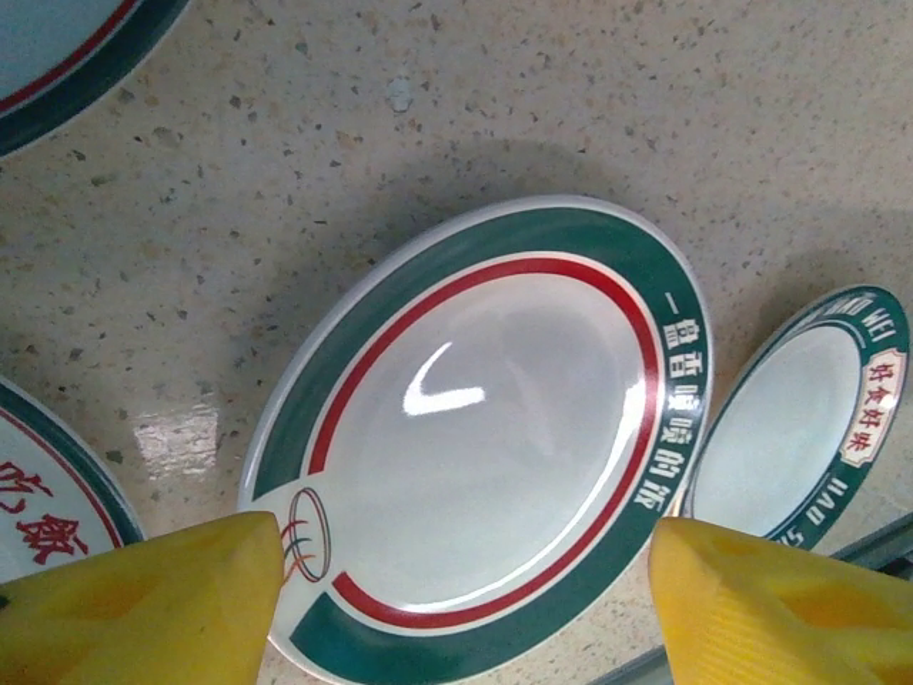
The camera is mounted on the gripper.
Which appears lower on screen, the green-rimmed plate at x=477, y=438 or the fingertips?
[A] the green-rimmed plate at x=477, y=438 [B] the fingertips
B
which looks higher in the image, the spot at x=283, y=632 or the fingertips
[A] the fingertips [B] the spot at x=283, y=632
A
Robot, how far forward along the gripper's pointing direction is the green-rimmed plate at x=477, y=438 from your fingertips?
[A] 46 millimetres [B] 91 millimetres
B
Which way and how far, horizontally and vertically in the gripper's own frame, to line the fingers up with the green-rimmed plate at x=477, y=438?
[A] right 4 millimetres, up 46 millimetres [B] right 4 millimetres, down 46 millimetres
B
